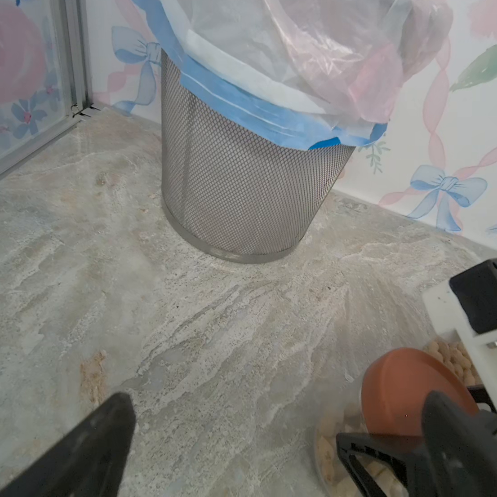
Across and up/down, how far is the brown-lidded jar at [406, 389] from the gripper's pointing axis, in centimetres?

8.6 cm right; 9.2 cm down

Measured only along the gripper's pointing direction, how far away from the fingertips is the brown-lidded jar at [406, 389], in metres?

0.074 m

